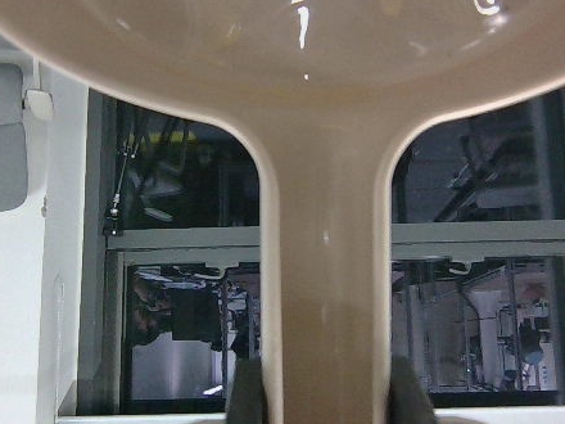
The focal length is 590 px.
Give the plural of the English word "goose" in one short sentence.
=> The plural of "goose" is "geese".
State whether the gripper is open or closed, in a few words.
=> Closed on something
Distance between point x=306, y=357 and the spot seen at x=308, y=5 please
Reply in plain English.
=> distance from point x=306, y=357 to the spot seen at x=308, y=5 is roughly 4.0 inches
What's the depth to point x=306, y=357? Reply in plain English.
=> Point x=306, y=357 lies at roughly 5.3 inches from the camera.
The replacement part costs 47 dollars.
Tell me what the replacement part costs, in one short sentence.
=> The replacement part costs 47 dollars.
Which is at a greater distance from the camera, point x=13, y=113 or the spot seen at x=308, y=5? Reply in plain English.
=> Comparing how far point x=13, y=113 and the spot seen at x=308, y=5 are from the camera, the farther is point x=13, y=113.
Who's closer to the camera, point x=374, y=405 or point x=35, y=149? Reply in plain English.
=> Between point x=374, y=405 and point x=35, y=149, the lens is nearest to point x=374, y=405.
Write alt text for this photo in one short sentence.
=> A glossy beige object with a narrow stem stands out in front of dark, framed glass panes.
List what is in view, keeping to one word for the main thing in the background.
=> Window
